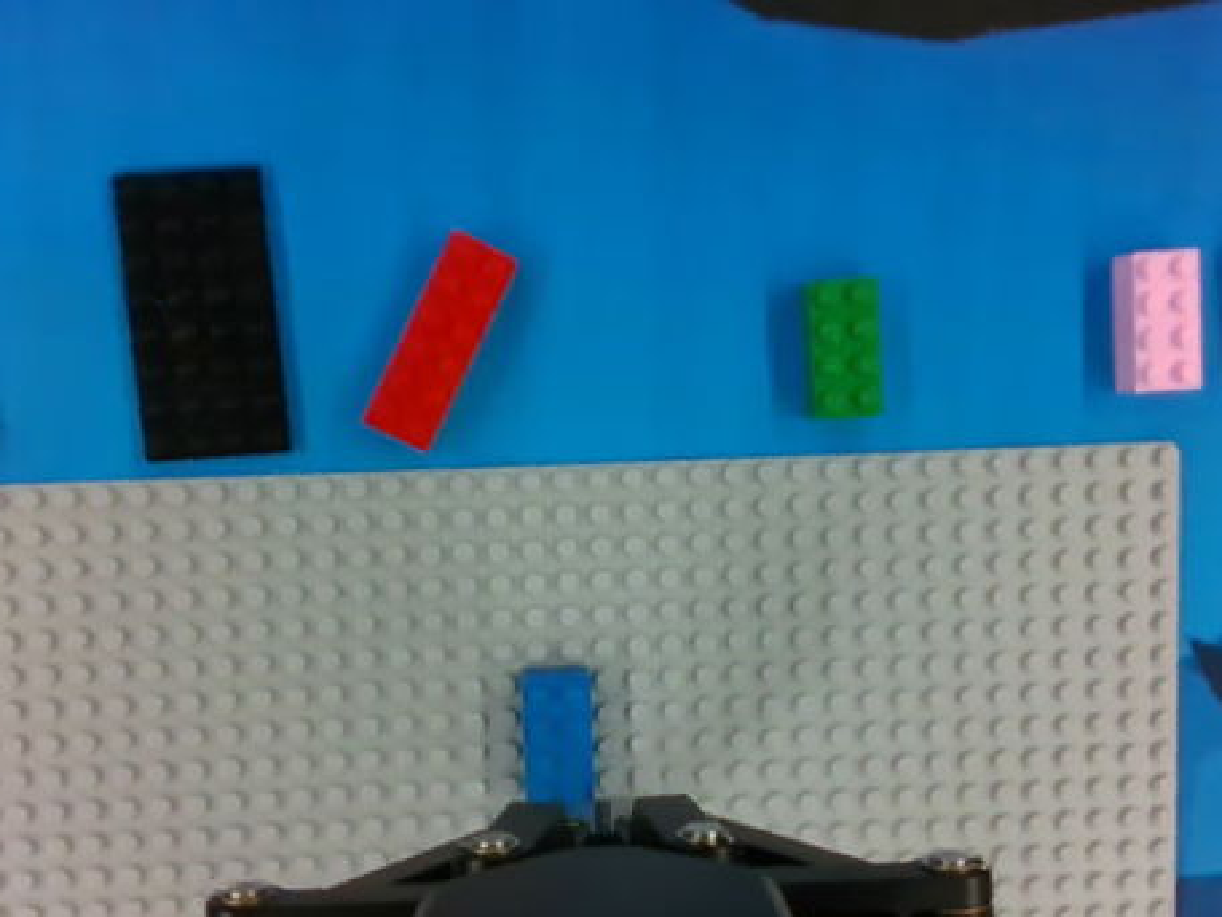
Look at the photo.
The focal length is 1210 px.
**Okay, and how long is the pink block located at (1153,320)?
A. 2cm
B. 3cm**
B.

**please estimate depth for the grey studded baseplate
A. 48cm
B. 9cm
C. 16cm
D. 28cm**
D.

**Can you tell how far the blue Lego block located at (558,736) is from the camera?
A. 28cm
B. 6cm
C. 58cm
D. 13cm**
A.

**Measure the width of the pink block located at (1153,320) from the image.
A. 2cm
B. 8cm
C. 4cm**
A.

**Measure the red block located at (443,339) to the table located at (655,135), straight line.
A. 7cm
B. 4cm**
A.

